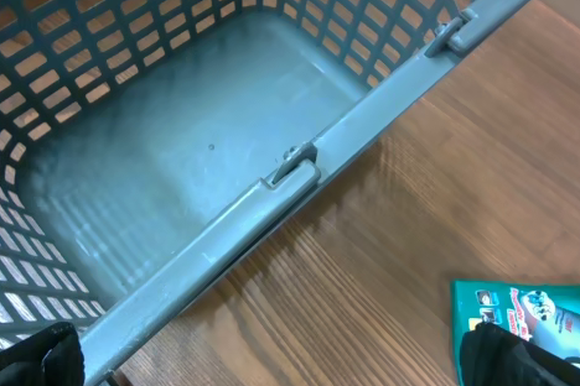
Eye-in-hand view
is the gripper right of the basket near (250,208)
Yep

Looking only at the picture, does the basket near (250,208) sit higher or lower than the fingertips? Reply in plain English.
In the picture, the basket near (250,208) appears higher than the fingertips.

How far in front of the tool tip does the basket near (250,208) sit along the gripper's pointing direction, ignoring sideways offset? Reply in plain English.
Projected onto the approach axis, the distance from the fingertips to the basket near (250,208) comes to 7.7 cm.

